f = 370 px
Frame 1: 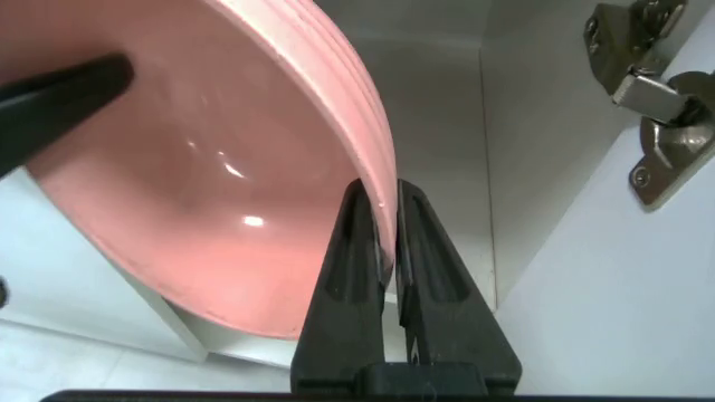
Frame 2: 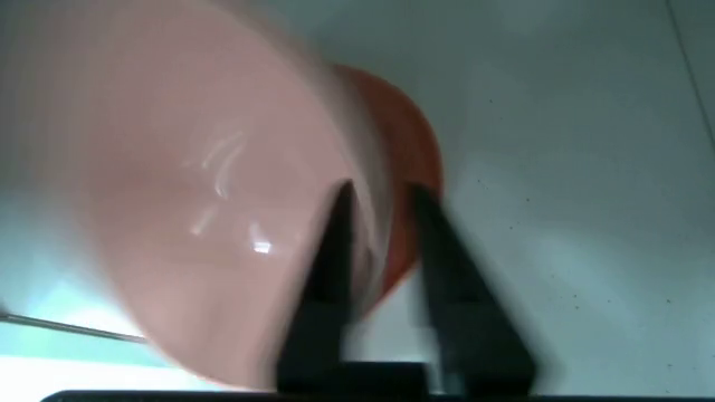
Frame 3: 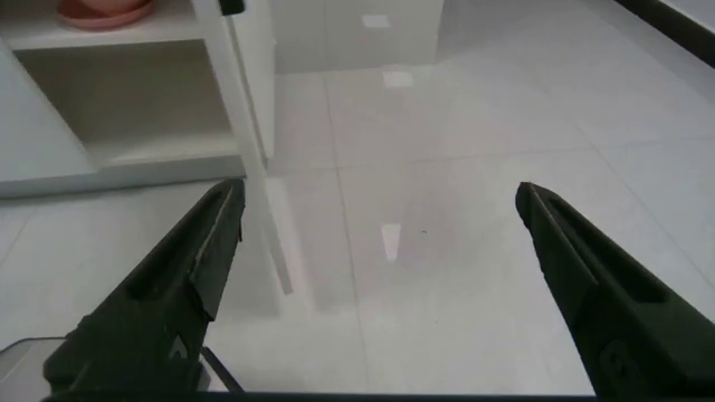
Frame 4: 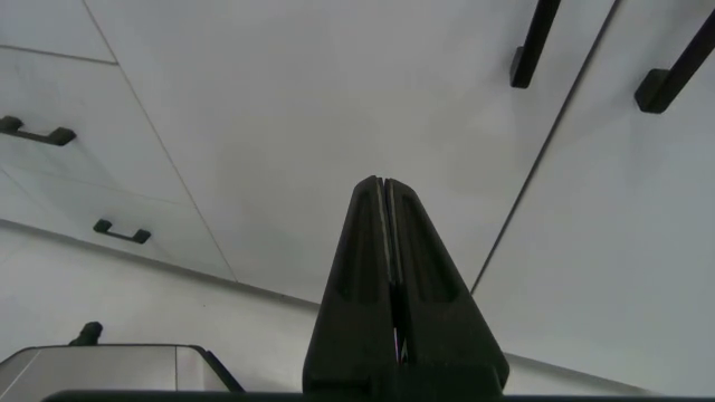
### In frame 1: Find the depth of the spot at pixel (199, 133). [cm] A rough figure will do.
Maybe 15 cm.

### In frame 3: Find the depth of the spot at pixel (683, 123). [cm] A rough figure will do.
The camera is 114 cm from the spot at pixel (683, 123).

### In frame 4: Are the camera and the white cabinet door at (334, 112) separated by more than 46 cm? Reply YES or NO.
NO.

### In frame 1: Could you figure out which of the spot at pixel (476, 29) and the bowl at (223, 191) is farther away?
the spot at pixel (476, 29)

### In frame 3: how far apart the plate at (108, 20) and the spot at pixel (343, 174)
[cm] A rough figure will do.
Roughly 59 cm.

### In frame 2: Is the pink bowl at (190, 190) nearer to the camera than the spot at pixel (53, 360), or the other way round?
The pink bowl at (190, 190), by the look of it.

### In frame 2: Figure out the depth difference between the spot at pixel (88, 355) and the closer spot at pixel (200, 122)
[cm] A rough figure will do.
Just about 6 cm.

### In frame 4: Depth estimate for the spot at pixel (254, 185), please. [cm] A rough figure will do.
Roughly 47 cm from the viewpoint.

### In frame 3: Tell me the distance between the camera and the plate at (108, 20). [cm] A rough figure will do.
Somewhere near 66 cm.

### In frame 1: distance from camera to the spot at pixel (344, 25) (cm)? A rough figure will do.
Close to 66 cm.

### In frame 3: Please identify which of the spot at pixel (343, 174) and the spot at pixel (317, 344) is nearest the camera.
The spot at pixel (317, 344) is closest.

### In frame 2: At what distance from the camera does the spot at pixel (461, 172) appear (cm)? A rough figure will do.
Estimated at 22 cm.

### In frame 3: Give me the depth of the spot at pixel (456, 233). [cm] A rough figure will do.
About 87 cm from the camera.

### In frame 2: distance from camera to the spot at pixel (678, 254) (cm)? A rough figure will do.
Estimated at 18 cm.

